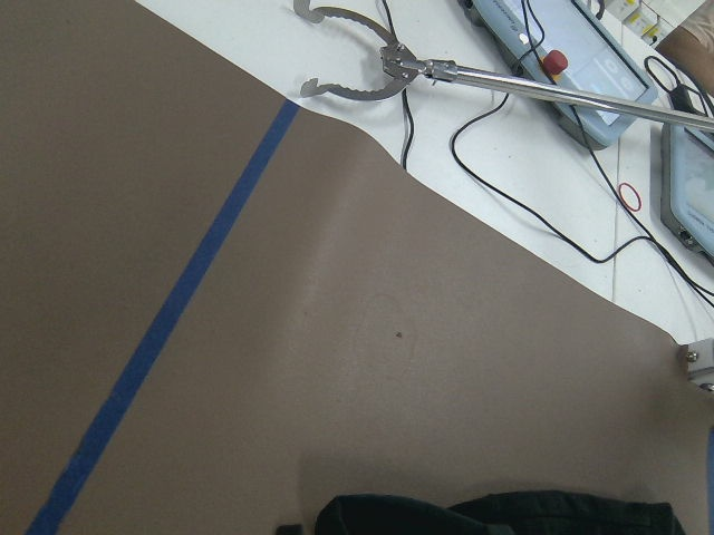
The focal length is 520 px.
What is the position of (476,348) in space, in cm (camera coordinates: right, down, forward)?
(7.7, 5.0, 33.4)

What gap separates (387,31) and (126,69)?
34.2 centimetres

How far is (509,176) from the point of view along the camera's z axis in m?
0.587

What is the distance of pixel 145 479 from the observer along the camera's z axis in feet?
0.731

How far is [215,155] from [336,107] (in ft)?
0.767

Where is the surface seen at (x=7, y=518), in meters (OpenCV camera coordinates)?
(-0.134, 0.095, 0.197)

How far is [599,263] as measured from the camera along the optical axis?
60.1 cm

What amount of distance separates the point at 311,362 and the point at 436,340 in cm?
8.6

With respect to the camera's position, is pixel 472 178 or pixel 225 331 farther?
pixel 472 178

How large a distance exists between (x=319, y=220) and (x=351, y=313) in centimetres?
6.1

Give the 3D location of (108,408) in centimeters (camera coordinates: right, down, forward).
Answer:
(-10.9, 6.0, 22.7)

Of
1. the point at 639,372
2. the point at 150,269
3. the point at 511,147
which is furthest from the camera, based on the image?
the point at 511,147

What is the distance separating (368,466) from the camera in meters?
0.270

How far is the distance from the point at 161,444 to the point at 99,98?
7.35 inches

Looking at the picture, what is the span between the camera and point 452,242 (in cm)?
36.1

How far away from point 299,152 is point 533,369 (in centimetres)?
21.1

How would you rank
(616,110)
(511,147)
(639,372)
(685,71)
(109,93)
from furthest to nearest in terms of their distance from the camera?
1. (685,71)
2. (616,110)
3. (511,147)
4. (639,372)
5. (109,93)

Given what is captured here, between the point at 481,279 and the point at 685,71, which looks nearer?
the point at 481,279

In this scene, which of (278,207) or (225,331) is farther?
(278,207)

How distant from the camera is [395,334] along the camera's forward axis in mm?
310

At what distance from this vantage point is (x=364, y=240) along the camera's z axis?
326 millimetres

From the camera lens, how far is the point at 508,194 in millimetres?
574

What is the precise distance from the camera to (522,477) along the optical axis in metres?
0.311
